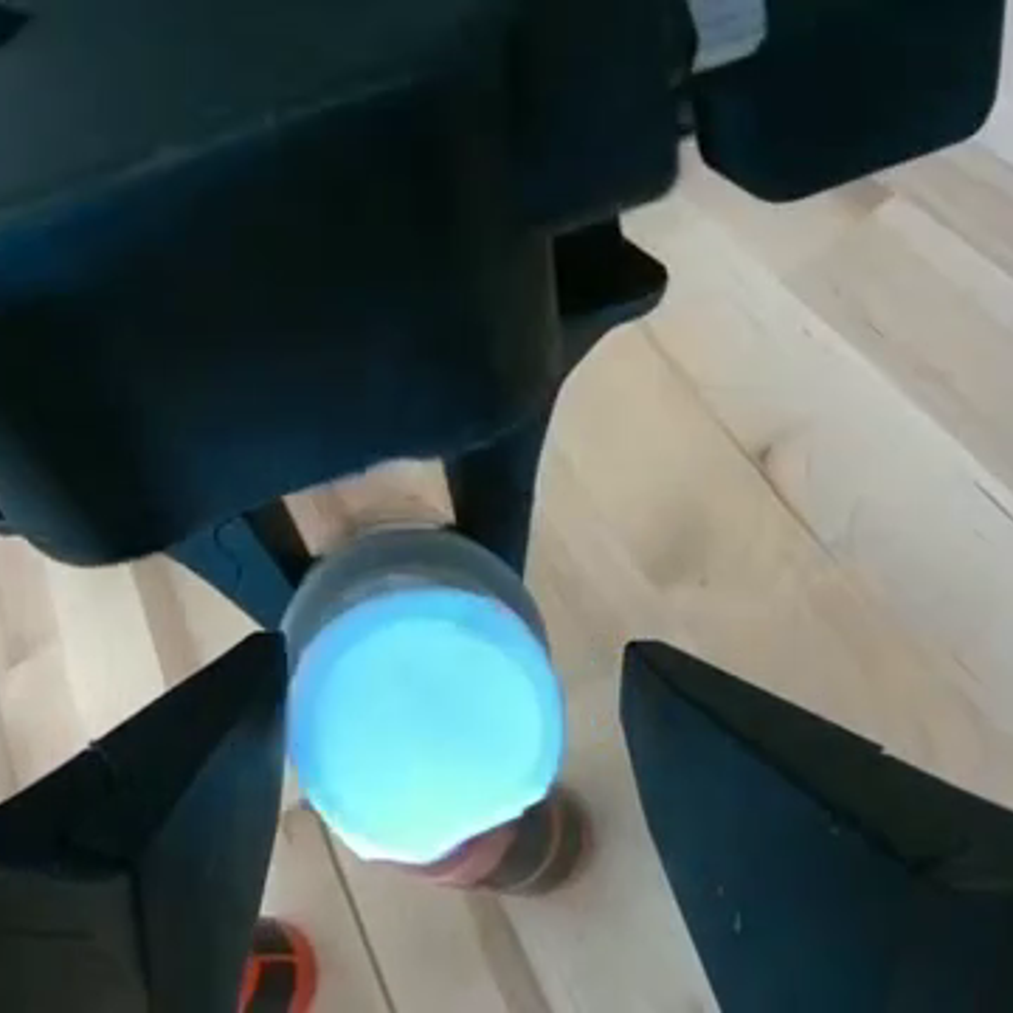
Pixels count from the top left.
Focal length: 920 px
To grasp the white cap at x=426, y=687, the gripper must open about 0.026 m.
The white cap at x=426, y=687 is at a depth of 0.084 m.
